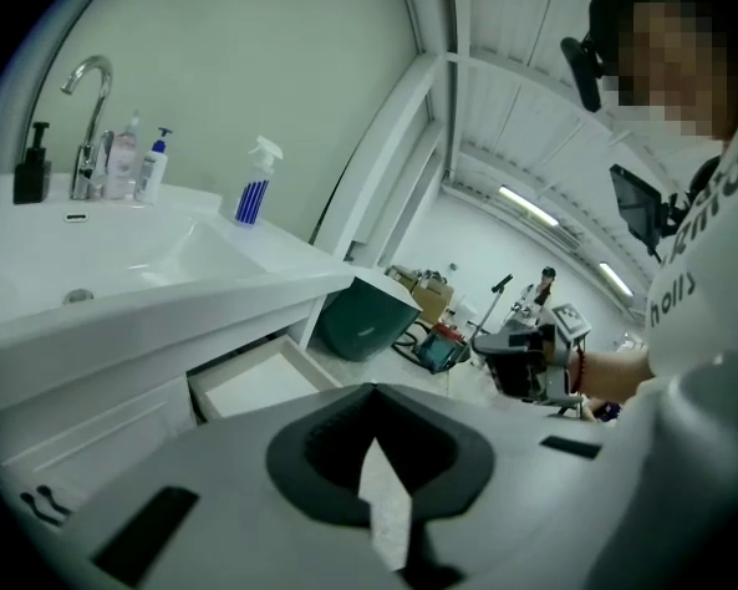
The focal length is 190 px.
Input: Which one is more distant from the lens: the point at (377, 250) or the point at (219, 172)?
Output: the point at (377, 250)
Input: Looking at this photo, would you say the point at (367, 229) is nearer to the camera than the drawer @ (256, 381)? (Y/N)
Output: N
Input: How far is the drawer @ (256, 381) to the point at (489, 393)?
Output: roughly 7.0ft
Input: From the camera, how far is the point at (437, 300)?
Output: roughly 9.2ft
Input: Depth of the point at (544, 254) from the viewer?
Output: roughly 10.3ft
